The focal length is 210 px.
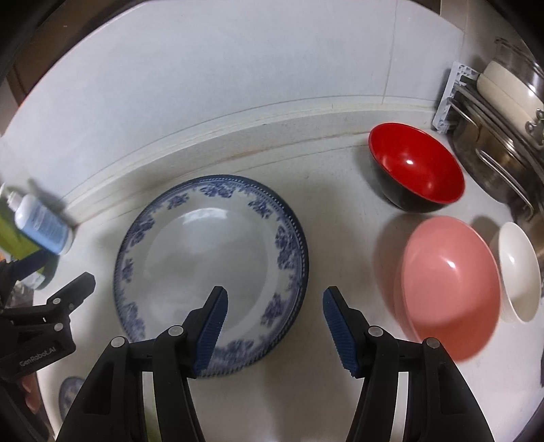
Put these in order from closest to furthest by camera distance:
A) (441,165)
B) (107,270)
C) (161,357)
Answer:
1. (161,357)
2. (441,165)
3. (107,270)

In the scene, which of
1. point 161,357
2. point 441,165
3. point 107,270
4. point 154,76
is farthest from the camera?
point 107,270

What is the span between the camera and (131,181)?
9.60 inches

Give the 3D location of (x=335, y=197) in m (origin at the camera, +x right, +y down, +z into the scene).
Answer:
(0.070, -0.043, 0.233)

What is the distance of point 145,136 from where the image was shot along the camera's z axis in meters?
0.208

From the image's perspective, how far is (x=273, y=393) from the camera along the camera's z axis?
145mm

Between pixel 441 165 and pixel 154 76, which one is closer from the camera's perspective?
pixel 154 76

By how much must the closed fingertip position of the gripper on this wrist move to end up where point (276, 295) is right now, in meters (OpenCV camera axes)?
(0.001, 0.018, 0.053)

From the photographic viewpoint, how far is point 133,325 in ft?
0.554

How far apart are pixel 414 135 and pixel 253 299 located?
26.8cm

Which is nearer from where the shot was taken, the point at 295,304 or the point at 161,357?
the point at 161,357

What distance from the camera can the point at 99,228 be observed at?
251 mm

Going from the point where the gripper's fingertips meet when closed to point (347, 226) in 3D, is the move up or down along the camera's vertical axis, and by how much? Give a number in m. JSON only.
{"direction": "up", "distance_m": 0.045}

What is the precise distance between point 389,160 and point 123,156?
0.347 m

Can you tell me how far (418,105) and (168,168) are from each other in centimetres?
42.7

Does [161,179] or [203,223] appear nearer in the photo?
[203,223]

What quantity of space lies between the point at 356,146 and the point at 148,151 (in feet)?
0.960

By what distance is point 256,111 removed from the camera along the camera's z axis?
23.3 centimetres

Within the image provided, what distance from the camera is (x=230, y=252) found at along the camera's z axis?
21.2cm

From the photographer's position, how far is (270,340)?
0.156m

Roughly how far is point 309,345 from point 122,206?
0.320 m

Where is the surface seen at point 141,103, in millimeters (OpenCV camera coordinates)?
(-154, -151, 169)

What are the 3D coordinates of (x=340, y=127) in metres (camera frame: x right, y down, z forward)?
(0.096, -0.158, 0.271)

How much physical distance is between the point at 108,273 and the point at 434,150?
0.452 metres

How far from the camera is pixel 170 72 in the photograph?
0.153 metres

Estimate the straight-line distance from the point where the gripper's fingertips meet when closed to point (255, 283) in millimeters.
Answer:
69

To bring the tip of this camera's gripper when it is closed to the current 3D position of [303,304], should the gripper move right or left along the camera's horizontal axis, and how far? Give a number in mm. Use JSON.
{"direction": "right", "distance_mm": 25}
